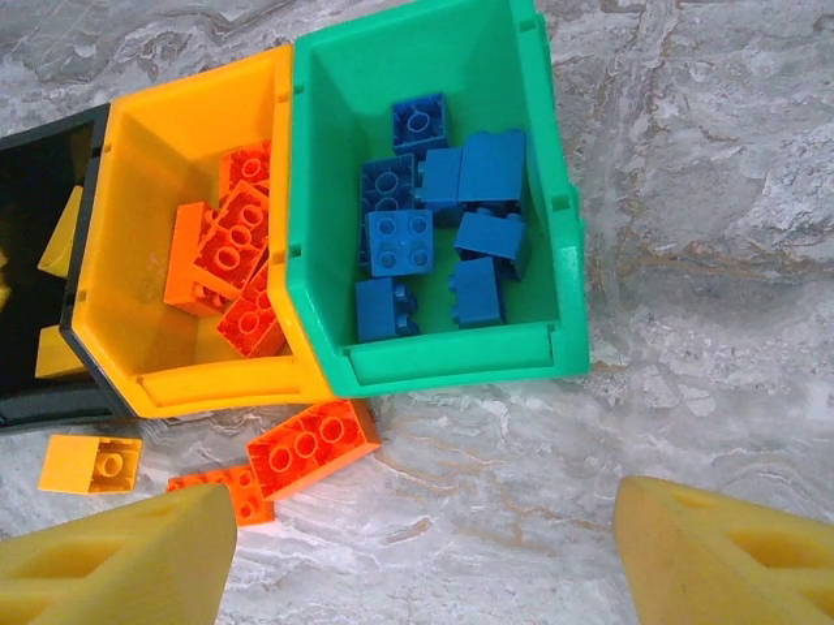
[request] Suppose the blue bricks seen at x=403, y=241 is rotated so it points at the sorted red-orange bricks seen at x=233, y=254. Does it then point right or left in the camera's view?
[reply] left
[request] Sliding the sorted red-orange bricks seen at x=233, y=254 toward the blue bricks seen at x=403, y=241? Push it right or left, as the camera sees it?
[reply] right
